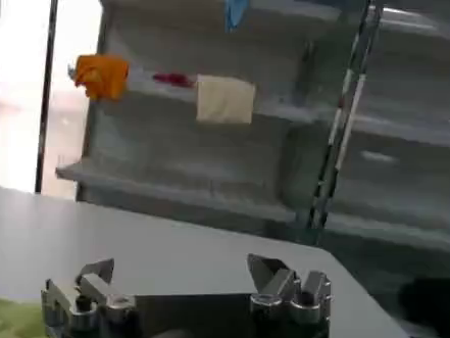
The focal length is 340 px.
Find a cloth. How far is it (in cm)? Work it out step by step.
Location: (227, 94)
Edge pixels: (198, 98), (253, 101)
Apparent span = sqrt((253 - 198)**2 + (101 - 98)**2) = 55 px
Real span ~ 18.8 cm
Depth = focal length * real span / apparent span = 340 * 18.8 / 55 = 116.2 cm
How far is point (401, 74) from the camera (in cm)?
141.0
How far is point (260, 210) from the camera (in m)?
1.22
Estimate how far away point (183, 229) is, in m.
0.66
